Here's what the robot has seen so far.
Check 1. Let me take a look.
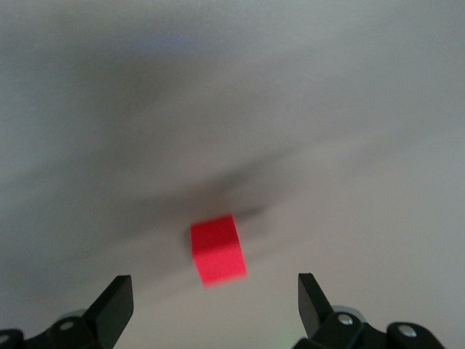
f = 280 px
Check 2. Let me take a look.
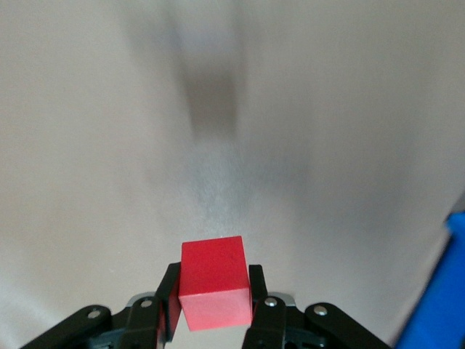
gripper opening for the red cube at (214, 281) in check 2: 34 millimeters.
